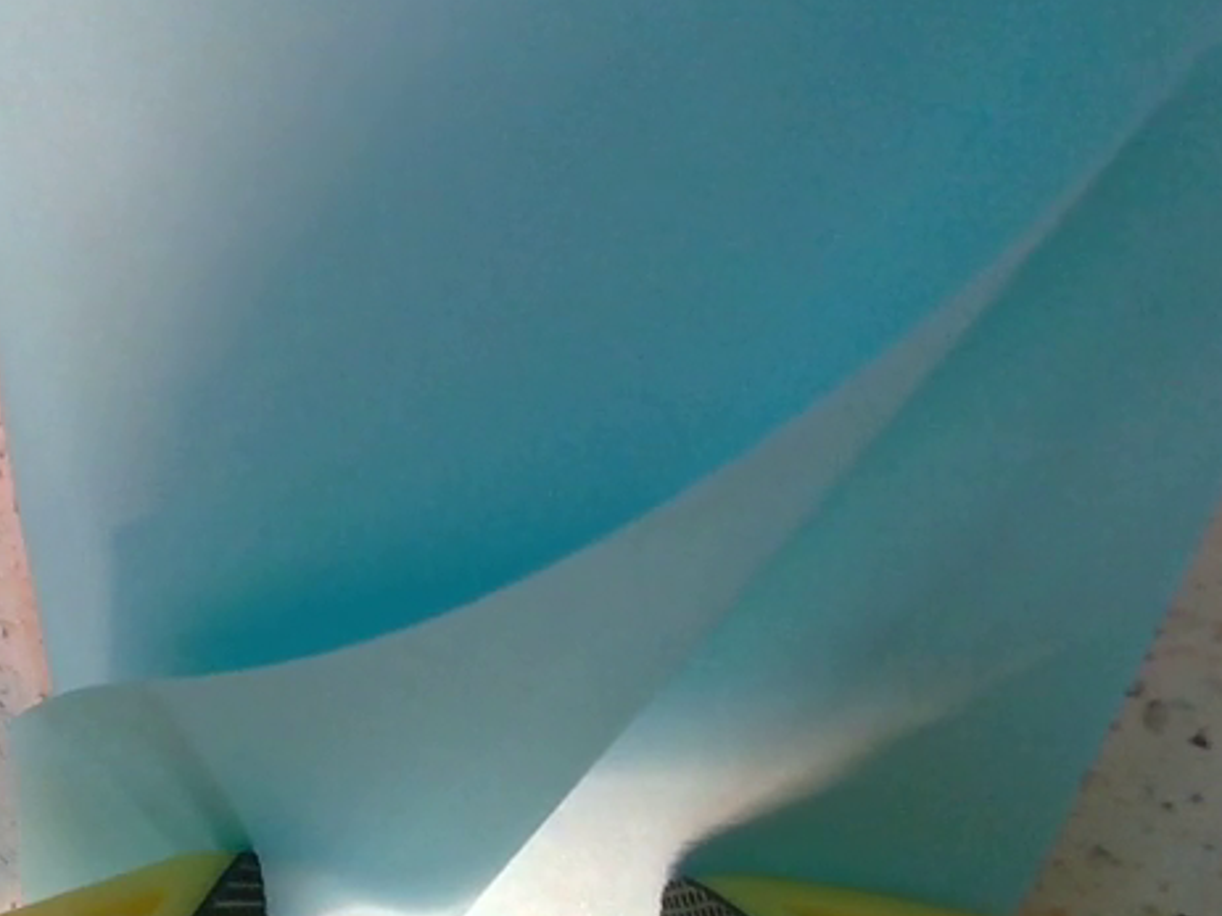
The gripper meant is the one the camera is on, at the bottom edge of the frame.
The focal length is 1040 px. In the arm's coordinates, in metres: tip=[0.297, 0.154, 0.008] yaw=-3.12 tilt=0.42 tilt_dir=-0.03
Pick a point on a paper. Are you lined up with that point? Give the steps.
Paper: pixel (489, 320)
Where the gripper would land: (501, 871)
Offset right in the picture ≈ -0.001 m
Offset up in the picture ≈ 0.052 m
Picture right, in the arm's axes = (cos(yaw), sin(yaw)) = (cos(-3.12), sin(-3.12)) = (-1.000, -0.022)
Picture up, in the arm's axes = (-sin(yaw), cos(yaw)) = (0.022, -1.000)
Move = offset right × picture right + offset up × picture up = -0.001 × (-1.000, -0.022) + 0.052 × (0.022, -1.000) = (0.002, -0.052) m
Goal = tip + move = (0.297, 0.154) + (0.002, -0.052) = (0.299, 0.102) m
Distance to move = √(0.002² + (-0.052)²) = 0.052 m
Lined up (within 0.02 m)? 0.052 ≥ 0.02, so no
